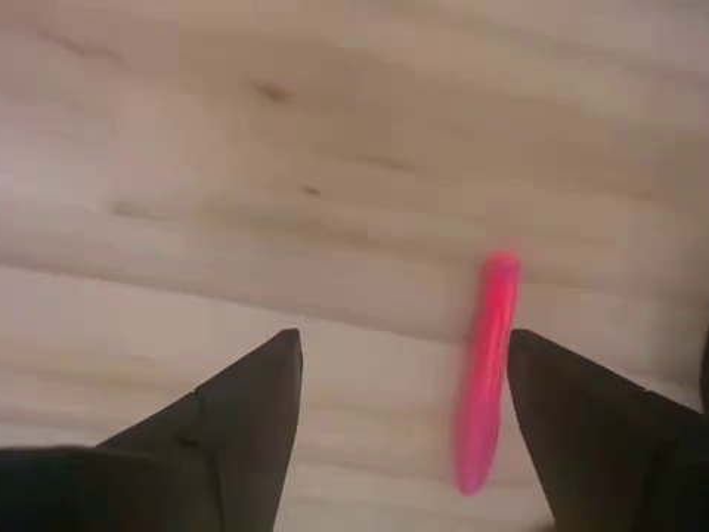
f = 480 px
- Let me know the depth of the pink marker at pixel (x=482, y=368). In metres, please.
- 0.161 metres
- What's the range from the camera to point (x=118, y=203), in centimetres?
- 14.7 centimetres
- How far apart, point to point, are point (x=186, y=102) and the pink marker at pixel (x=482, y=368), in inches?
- 4.9 inches
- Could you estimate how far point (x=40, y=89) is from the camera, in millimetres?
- 137 millimetres
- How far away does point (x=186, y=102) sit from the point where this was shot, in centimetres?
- 14.0 centimetres
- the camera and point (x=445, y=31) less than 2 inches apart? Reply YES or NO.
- NO
